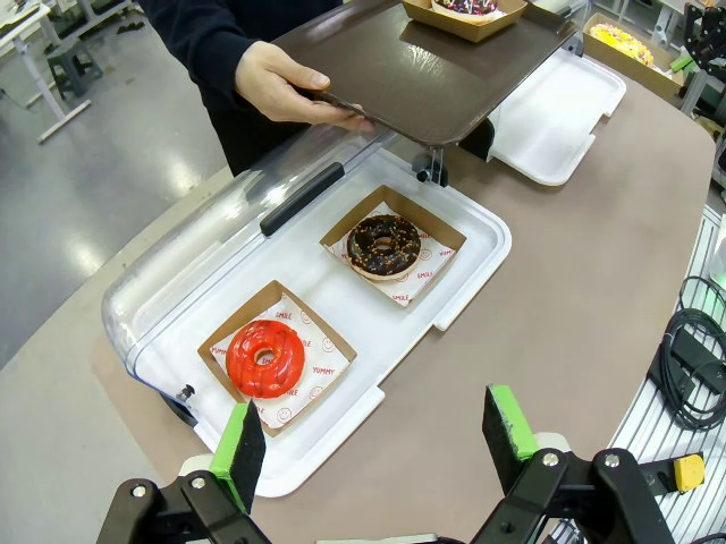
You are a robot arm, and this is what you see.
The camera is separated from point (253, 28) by 0.538 m.
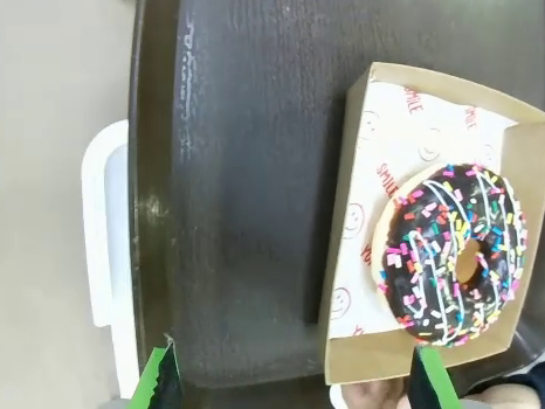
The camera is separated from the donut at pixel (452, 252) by 0.180 m.
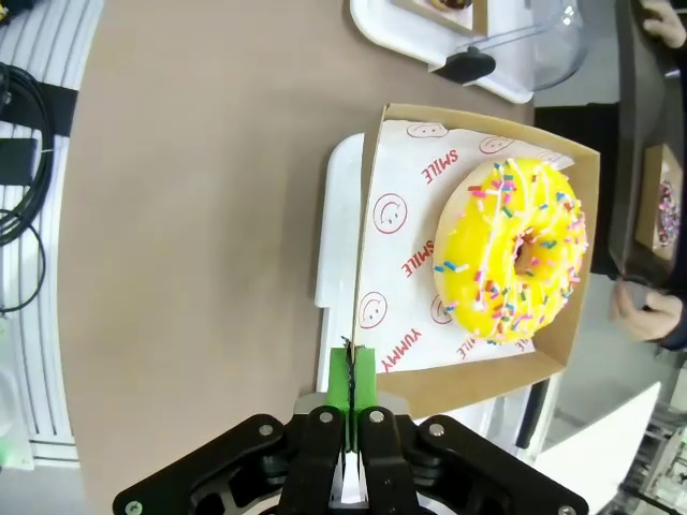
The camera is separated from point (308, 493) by 0.076 m.
